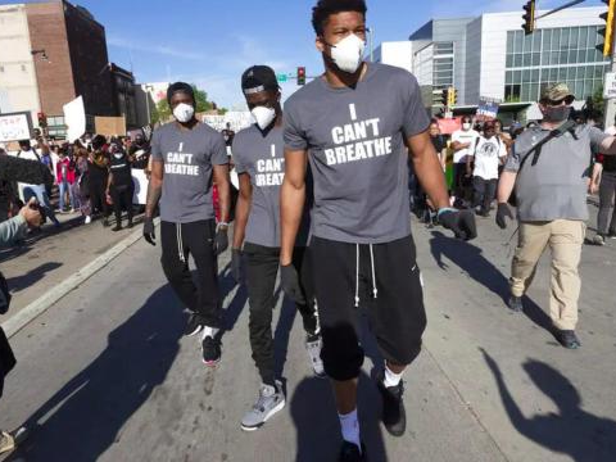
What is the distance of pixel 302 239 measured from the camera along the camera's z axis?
3101 millimetres

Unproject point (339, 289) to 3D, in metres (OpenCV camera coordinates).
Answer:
(0.16, 0.30, 2.44)

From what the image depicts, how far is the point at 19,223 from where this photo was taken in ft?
6.83

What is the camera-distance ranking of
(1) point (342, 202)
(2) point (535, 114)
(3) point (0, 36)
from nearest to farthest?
(1) point (342, 202) < (2) point (535, 114) < (3) point (0, 36)

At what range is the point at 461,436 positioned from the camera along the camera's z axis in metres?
2.69

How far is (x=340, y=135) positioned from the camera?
2277mm

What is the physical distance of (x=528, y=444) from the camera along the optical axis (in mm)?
2636

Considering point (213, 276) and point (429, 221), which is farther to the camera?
point (429, 221)

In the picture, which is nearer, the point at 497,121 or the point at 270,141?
the point at 270,141

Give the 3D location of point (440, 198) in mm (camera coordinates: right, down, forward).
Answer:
(683, -170, 2505)

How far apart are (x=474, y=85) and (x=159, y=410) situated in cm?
7344

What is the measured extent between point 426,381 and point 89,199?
10.2 metres

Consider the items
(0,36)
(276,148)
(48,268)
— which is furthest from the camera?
(0,36)

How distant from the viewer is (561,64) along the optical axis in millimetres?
63525

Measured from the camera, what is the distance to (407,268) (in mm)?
2415

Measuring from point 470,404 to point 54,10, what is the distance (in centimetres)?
5616

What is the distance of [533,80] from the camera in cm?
6453

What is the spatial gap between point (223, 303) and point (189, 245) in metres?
1.41

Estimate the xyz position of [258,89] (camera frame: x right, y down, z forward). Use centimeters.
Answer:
(-33, -93, 308)

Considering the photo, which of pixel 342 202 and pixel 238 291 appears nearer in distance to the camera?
pixel 342 202

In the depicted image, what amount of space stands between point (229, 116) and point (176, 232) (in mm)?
21220

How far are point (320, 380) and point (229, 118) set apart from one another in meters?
21.9

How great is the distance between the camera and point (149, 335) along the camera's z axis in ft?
13.9
